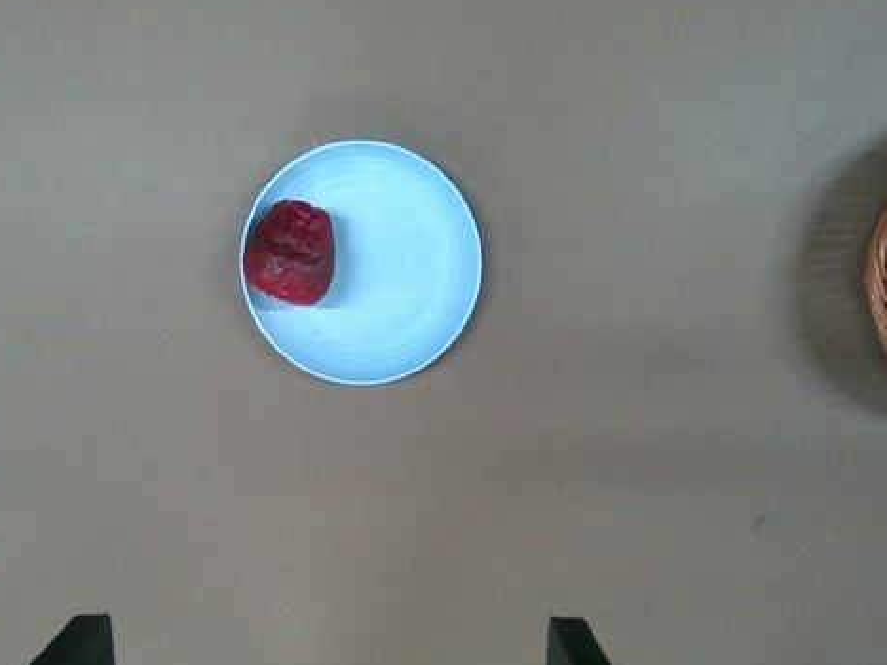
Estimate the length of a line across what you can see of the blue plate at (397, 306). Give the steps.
Physical size: about 20.1 cm
Edges: (361, 141), (361, 384)
Size in pixels = 384 - 141 = 243 px
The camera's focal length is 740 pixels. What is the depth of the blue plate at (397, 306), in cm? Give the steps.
Distance from the camera = focal length * physical size / size in pixels = 740 * 20.1 / 243 = 61.2 cm
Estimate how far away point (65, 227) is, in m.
0.63
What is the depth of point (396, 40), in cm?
59.5
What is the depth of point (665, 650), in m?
0.68
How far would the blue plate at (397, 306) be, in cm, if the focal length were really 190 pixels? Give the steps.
Distance from the camera = focal length * physical size / size in pixels = 190 * 20.1 / 243 = 15.7 cm
